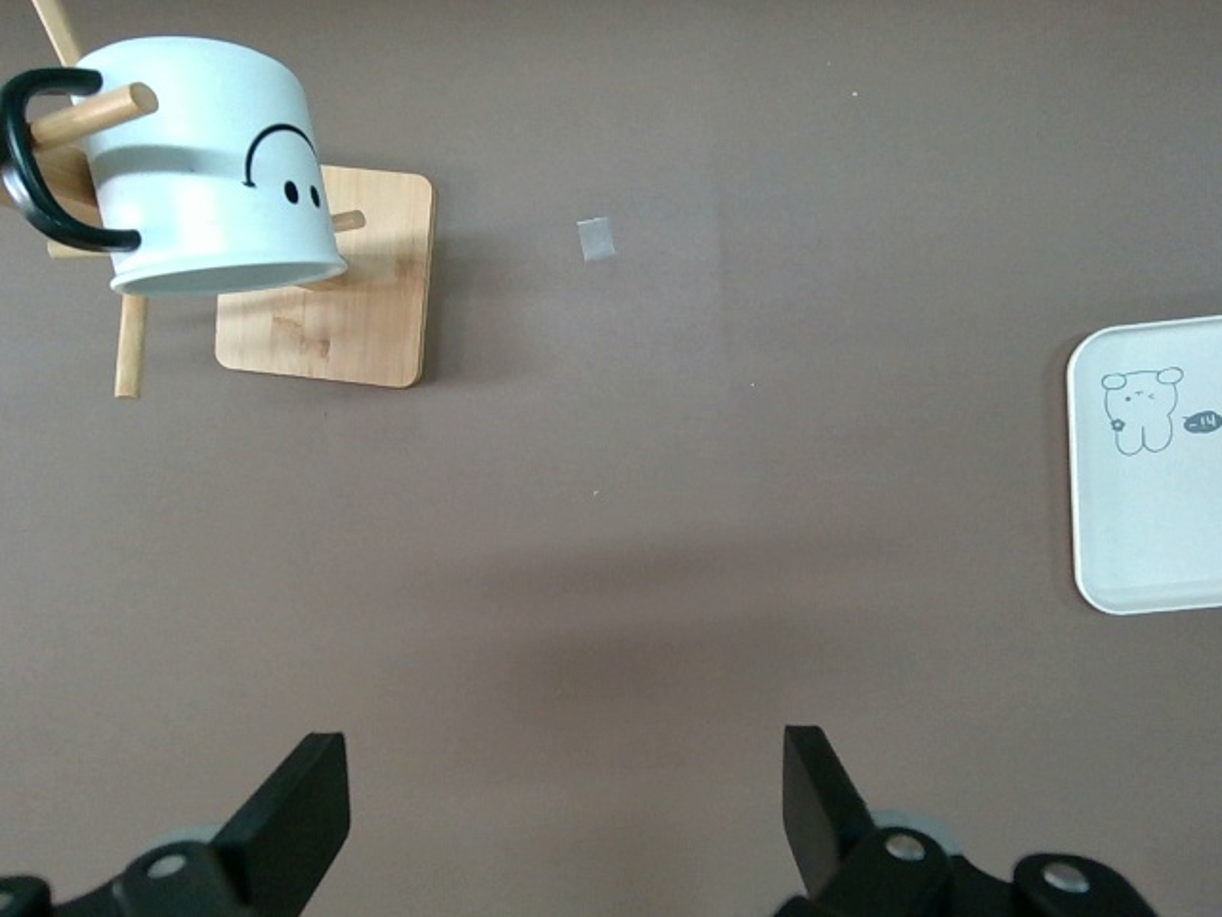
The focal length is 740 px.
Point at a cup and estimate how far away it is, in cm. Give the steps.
Position in the image: (210, 182)
Edges: (152, 39), (181, 295)
Apparent size = sqrt((181 - 152)^2 + (295 - 39)^2) = 258 px
Actual size ≈ 9.9 cm
Distance from the camera = focal length * actual size / apparent size = 740 * 9.9 / 258 = 28.4 cm
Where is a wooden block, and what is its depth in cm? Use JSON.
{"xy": [354, 329], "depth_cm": 56.8}
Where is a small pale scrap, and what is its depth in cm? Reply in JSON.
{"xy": [596, 230], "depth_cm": 55.8}
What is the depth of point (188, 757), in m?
0.618
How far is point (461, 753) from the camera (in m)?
0.606
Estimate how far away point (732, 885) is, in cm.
60.7
